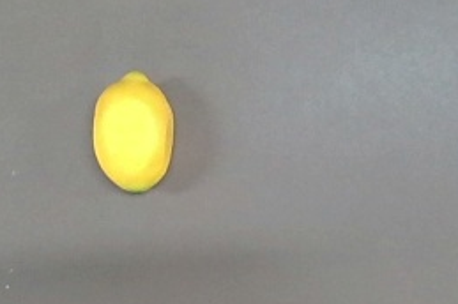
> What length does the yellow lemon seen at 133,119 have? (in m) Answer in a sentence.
The length of the yellow lemon seen at 133,119 is about 0.092 meters.
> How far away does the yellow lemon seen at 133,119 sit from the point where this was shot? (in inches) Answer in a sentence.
The yellow lemon seen at 133,119 appears at a camera distance of 20.2 inches.
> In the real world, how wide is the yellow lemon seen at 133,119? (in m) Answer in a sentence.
The yellow lemon seen at 133,119 has a width of 0.059 meters.
